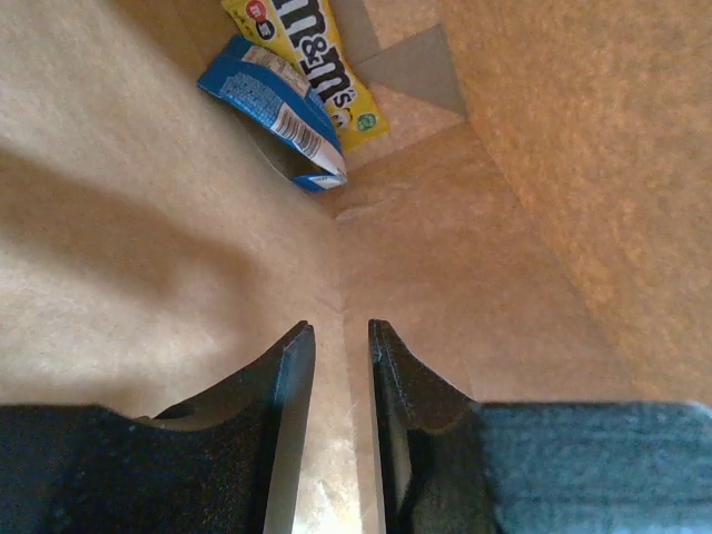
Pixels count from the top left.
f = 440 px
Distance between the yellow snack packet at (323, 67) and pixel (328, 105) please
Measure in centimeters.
approx. 2.7 cm
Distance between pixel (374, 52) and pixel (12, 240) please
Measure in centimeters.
approx. 24.8 cm
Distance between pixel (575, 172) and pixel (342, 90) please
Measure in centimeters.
approx. 16.8 cm
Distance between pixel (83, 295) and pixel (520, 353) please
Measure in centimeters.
approx. 17.6 cm
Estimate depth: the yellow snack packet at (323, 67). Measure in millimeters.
approx. 272 mm
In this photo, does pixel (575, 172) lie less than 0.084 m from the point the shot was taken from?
no
